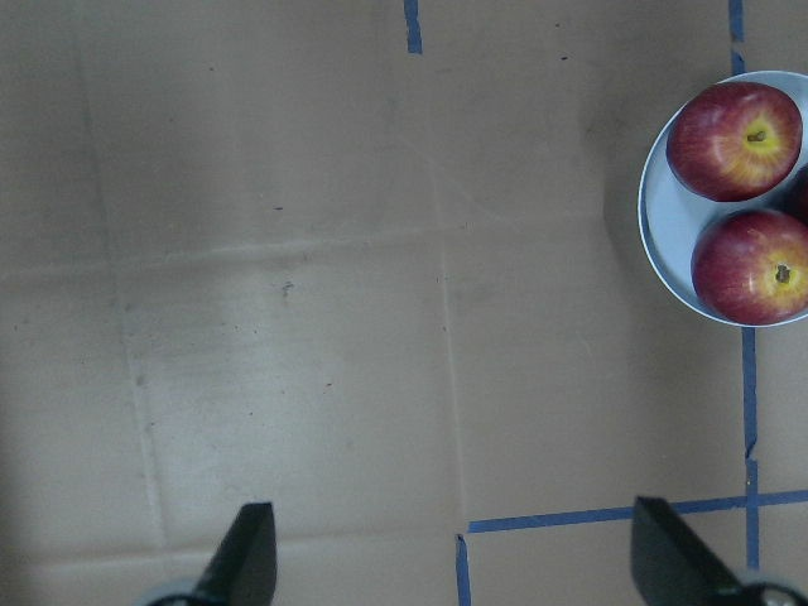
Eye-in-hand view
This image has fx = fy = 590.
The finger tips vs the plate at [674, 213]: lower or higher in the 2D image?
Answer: In the 2D image, the finger tips appear lower than the plate at [674, 213].
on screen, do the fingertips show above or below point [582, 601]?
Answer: The fingertips appear above point [582, 601] in the photo.
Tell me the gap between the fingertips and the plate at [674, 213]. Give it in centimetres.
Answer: It measures 35.7cm.
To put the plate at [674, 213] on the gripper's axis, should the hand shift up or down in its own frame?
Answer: Move the gripper up.
